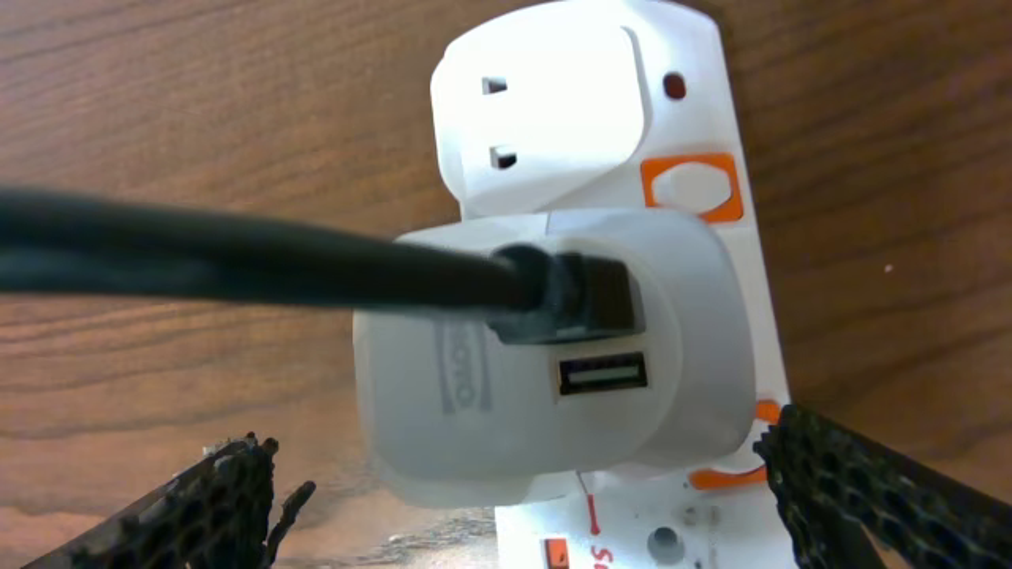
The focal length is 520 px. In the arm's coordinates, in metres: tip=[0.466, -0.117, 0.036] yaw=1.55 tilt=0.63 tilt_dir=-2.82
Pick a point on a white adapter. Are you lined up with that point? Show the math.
White adapter: pixel (494, 418)
Spot straight below the gripper: (500, 470)
Gap right in the picture: about 0.003 m
Gap up in the picture: about 0.011 m
Picture right, in the arm's axes = (cos(yaw), sin(yaw)) = (cos(1.55), sin(1.55)) = (0.021, 1.000)
Picture up, in the arm's axes = (-sin(yaw), cos(yaw)) = (-1.000, 0.021)
Move = gap right * picture right + gap up * picture up = 0.003 * (0.021, 1.000) + 0.011 * (-1.000, 0.021) = (-0.011, 0.003) m
New position = tip + move = (0.466, -0.117) + (-0.011, 0.003) = (0.455, -0.114) m
Distance to move = sqrt((-0.011)^2 + 0.003^2) = 0.011 m
Lined up (within 0.02 m)? 0.011 < 0.02, so yes
